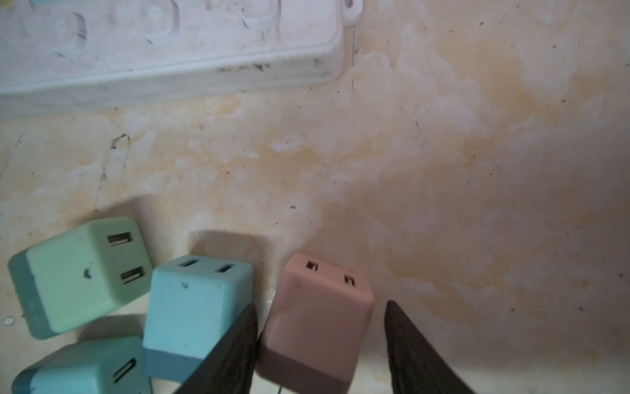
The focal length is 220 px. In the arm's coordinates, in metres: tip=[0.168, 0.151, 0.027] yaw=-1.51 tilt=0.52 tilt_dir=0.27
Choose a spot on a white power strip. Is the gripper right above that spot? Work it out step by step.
White power strip: at (88, 54)
Where the gripper would land: (321, 298)
Error right in the image ≈ -0.093 m
Error up in the image ≈ 0.105 m
Image right, in the arm's axes = (cos(yaw), sin(yaw)) = (cos(-1.51), sin(-1.51)) = (0.061, -0.998)
Image up, in the arm's axes = (-sin(yaw), cos(yaw)) = (0.998, 0.061)
Move = error right · image right + error up · image up = -0.093 · (0.061, -0.998) + 0.105 · (0.998, 0.061) = (0.099, 0.099) m
New position = tip + move = (0.168, 0.151) + (0.099, 0.099) = (0.267, 0.250) m
Length of the move = √(0.099² + 0.099²) = 0.140 m
Lined up (within 0.02 m)? 0.140 ≥ 0.02, so no
